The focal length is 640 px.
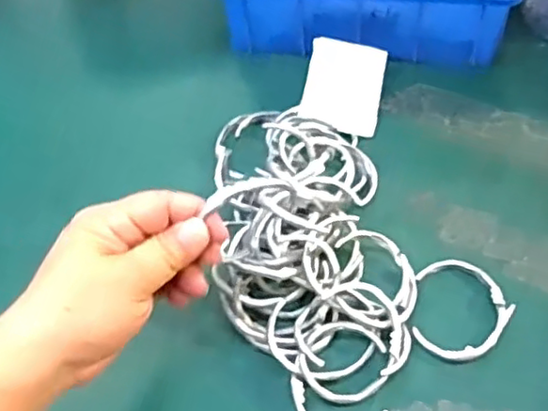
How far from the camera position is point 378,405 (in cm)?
35.6

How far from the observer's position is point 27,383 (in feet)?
0.947

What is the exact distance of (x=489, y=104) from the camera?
0.500m

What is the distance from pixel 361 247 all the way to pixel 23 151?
1.008 ft

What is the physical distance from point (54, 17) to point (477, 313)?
1.587 ft

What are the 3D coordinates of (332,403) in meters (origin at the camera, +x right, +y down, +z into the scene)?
(0.034, 0.112, 0.357)

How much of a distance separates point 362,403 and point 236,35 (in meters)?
0.331

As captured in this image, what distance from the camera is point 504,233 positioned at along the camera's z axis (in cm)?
41.9

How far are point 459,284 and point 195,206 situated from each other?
175 millimetres

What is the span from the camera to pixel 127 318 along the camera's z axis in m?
0.313

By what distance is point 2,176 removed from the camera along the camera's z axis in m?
0.537

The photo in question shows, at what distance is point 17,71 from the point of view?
1.943 ft

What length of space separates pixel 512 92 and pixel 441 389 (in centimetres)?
26.2

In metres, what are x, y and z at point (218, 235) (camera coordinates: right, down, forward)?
(-0.029, 0.016, 0.338)

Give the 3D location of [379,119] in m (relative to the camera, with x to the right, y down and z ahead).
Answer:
(0.081, -0.064, 0.489)

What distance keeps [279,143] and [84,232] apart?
17.3cm

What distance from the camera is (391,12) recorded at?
503 mm

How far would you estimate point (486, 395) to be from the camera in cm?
35.6
